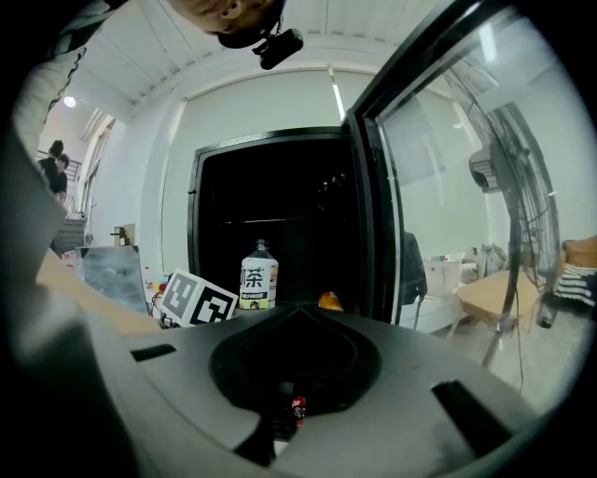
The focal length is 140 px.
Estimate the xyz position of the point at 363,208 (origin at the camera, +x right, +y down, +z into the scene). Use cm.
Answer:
(10.0, -4.3, 20.8)

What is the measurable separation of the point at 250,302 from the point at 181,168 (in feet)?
5.28

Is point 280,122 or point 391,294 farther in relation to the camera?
point 280,122

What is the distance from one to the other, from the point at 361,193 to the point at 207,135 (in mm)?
1632

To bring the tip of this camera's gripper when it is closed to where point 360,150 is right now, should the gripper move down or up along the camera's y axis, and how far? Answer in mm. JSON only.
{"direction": "up", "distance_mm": 191}

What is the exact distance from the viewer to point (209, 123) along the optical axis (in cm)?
108.5

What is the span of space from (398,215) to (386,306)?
0.14 meters

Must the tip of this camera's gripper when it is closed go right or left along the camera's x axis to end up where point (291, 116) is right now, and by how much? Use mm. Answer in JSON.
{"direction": "left", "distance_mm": 62}

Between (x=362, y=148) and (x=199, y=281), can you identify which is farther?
(x=362, y=148)

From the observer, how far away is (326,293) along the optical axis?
1.355ft

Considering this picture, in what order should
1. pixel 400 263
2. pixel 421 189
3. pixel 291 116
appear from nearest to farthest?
pixel 421 189 < pixel 400 263 < pixel 291 116

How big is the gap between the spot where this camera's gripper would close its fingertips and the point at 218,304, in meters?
0.13

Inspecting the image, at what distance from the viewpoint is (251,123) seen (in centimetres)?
104.3

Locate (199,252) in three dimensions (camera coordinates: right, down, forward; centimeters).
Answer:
(-21.9, 3.6, 27.0)

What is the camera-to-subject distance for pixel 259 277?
304 millimetres

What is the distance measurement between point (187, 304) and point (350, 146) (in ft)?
1.24

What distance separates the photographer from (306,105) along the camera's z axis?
1004mm

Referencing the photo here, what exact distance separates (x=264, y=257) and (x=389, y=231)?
0.26m

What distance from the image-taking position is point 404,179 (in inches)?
6.49

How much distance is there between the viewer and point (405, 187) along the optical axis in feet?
0.54

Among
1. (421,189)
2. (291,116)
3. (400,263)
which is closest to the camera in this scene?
(421,189)

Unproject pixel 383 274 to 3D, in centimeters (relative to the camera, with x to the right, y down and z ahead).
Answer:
(12.4, 5.6, 18.6)

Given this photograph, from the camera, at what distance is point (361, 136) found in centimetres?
19.2

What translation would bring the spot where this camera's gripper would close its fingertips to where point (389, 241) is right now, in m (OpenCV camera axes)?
(0.135, -0.046, 0.074)

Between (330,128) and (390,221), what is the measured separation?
225mm

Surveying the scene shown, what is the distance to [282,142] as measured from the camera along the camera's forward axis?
0.26m

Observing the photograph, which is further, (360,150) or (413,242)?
(360,150)
